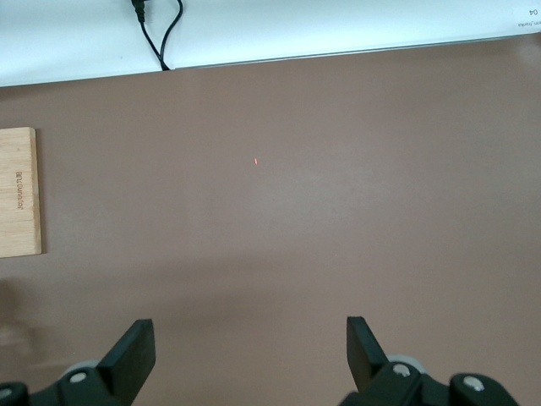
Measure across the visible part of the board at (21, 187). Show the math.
True size ≈ 23.4 cm
Endpoints: (21, 128), (21, 255)
Size in pixels = 255 - 128 = 127 px
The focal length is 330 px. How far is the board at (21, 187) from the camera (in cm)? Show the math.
Distance = focal length * true size / size in pixels = 330 * 23.4 / 127 = 60.8 cm
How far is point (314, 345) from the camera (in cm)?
60.1
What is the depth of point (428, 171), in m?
0.620
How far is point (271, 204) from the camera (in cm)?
61.6
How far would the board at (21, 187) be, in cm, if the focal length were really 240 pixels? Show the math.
Distance = focal length * true size / size in pixels = 240 * 23.4 / 127 = 44.2 cm
